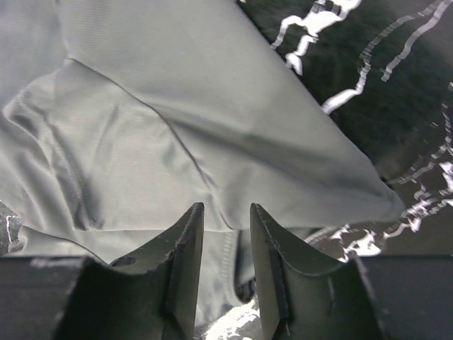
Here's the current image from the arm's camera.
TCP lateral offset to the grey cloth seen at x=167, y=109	44 mm left
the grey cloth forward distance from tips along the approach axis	89 mm
